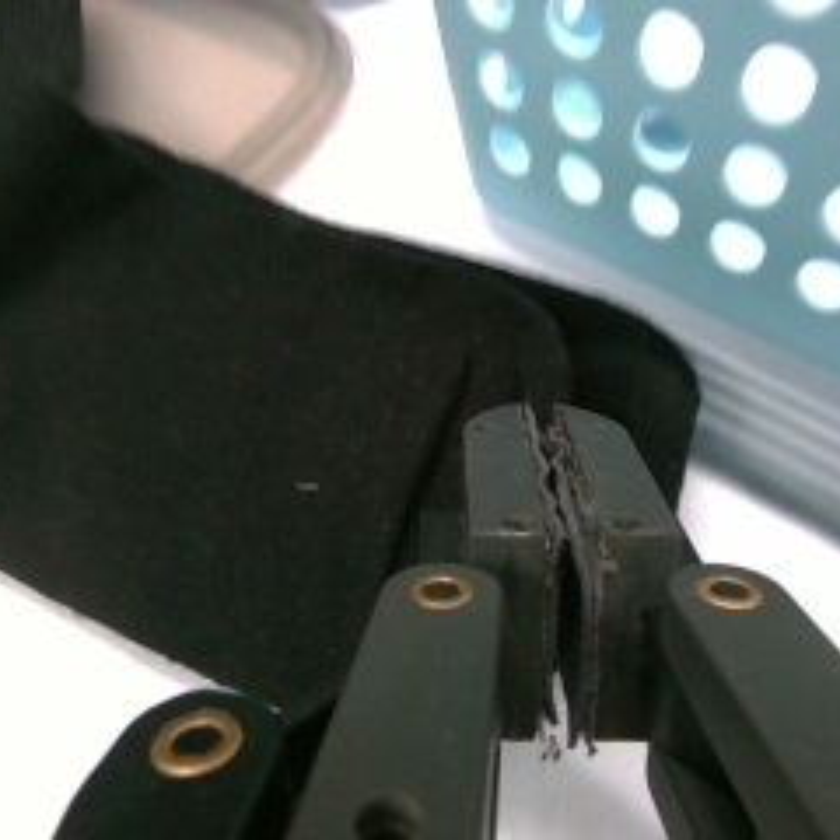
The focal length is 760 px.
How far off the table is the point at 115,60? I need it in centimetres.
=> 0.0 cm
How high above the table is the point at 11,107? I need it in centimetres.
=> 1.7 cm
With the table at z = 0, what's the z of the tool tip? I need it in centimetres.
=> 1.7 cm
